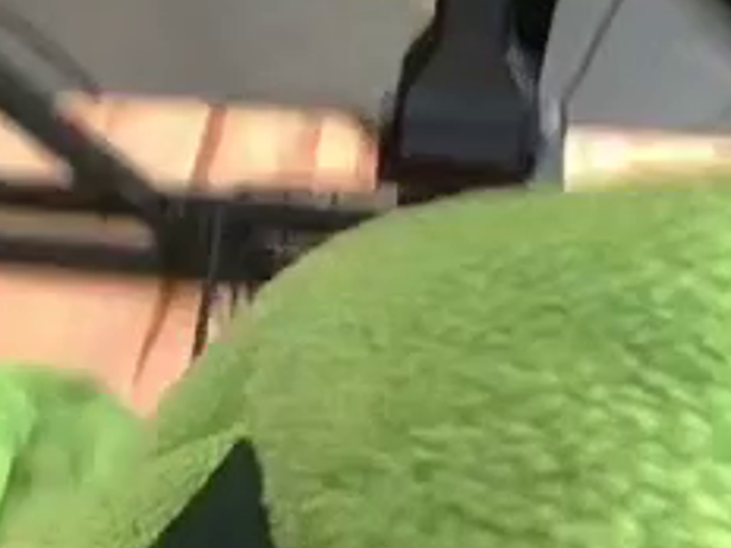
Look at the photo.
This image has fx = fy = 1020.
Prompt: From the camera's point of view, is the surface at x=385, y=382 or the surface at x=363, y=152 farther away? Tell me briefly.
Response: The surface at x=363, y=152, by depth.

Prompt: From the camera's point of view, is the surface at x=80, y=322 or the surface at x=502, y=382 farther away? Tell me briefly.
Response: The surface at x=80, y=322, by depth.

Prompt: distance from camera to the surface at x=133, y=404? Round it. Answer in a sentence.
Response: I'd say 59 cm.

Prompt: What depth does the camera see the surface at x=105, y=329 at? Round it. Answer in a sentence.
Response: The camera is 63 cm from the surface at x=105, y=329.

